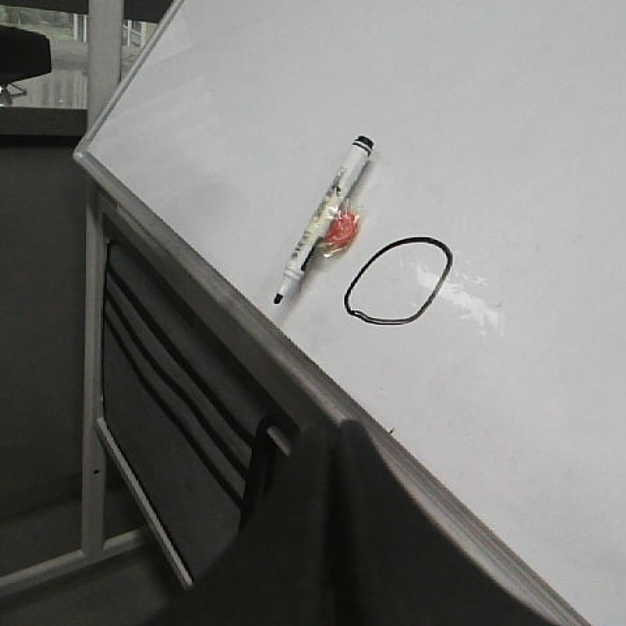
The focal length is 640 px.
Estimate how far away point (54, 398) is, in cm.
118.6
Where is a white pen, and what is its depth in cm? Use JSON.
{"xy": [351, 168], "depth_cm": 47.2}
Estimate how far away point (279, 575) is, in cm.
6.9
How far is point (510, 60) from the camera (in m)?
0.431
